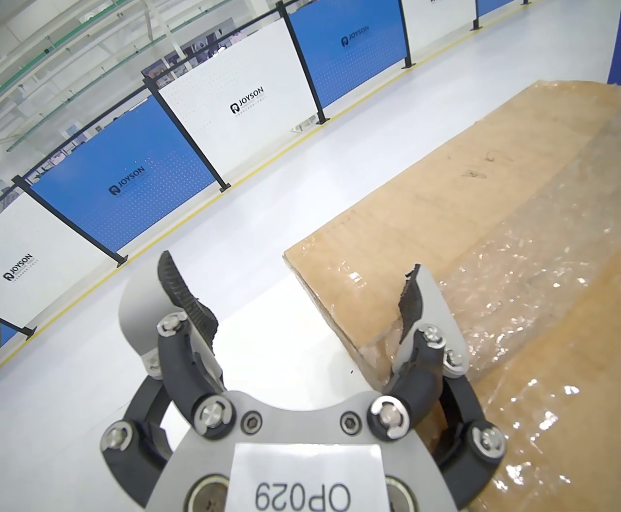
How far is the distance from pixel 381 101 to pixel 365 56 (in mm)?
690

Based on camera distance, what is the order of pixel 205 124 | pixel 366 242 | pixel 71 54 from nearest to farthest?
pixel 366 242
pixel 205 124
pixel 71 54

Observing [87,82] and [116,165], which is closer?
[116,165]

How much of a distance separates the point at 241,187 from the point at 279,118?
921 mm

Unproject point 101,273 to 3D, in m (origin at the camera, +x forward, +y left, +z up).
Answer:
(2.605, 2.318, -0.147)

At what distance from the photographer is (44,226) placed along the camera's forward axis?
2.15 meters

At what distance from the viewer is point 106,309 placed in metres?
2.02

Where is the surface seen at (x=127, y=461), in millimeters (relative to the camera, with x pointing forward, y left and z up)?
(67, 54, -63)

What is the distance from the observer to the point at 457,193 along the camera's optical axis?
15.4 cm

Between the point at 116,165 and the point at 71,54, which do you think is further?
the point at 71,54

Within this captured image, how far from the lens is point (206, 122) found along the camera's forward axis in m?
2.32

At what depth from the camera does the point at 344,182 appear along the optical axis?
176.0 cm

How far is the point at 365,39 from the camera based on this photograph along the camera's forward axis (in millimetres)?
2596

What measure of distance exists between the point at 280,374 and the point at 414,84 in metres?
3.36

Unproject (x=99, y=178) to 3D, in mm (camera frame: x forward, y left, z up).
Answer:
(2160, 1961, 805)

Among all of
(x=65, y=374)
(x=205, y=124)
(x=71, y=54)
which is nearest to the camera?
(x=65, y=374)

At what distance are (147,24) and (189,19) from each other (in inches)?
43.38

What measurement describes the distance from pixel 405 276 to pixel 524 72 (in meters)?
3.05

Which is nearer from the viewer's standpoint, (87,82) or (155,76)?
(155,76)

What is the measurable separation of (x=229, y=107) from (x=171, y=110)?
0.55 m

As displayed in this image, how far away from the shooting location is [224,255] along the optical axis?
1.76m

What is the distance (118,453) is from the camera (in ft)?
0.22

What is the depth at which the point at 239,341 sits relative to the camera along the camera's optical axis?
347 millimetres
